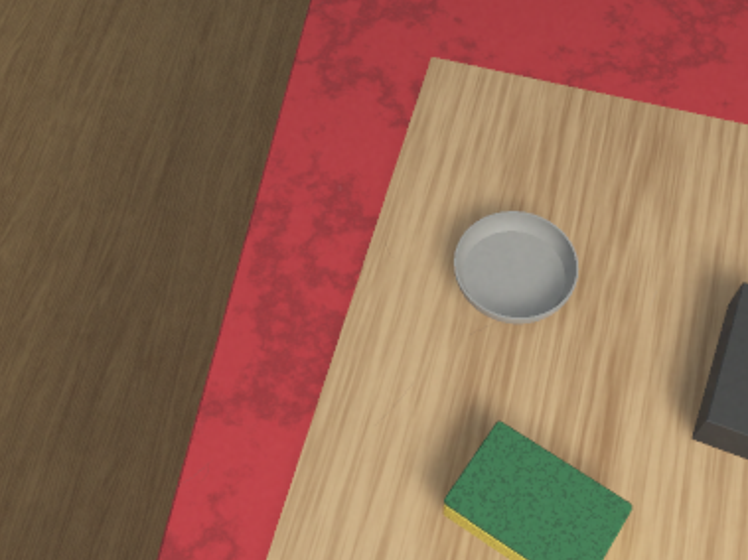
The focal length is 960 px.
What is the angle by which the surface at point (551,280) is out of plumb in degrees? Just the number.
90
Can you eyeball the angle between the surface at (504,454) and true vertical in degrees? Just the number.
90
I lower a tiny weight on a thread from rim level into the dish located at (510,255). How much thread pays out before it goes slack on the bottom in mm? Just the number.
14
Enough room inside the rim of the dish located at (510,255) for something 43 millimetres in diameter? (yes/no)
yes
